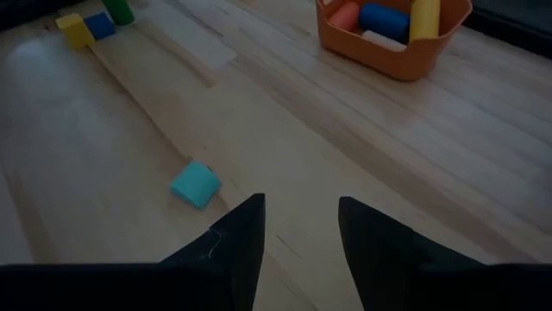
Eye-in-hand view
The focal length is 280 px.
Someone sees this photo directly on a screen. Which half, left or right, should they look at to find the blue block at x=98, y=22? left
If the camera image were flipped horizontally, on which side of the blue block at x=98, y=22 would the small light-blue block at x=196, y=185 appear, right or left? left
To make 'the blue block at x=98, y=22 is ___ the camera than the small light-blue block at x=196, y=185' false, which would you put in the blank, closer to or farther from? closer to
